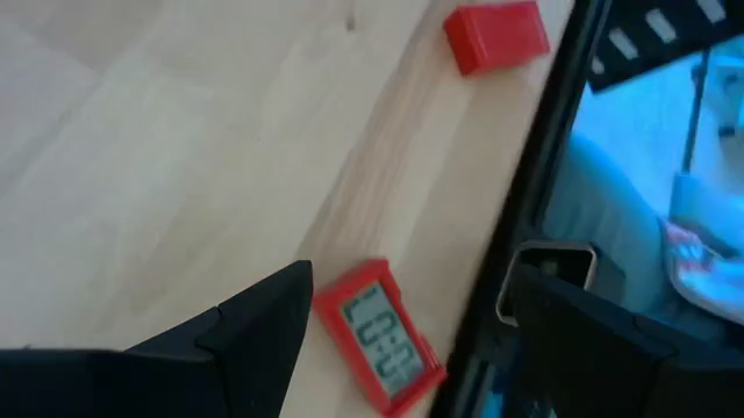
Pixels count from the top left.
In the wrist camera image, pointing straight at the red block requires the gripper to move up.
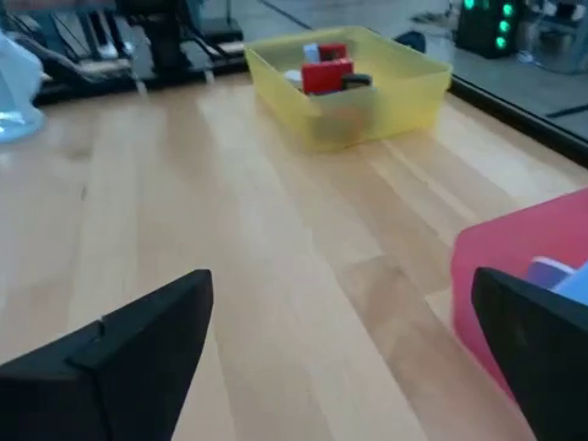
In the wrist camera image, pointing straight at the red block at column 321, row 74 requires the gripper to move up.
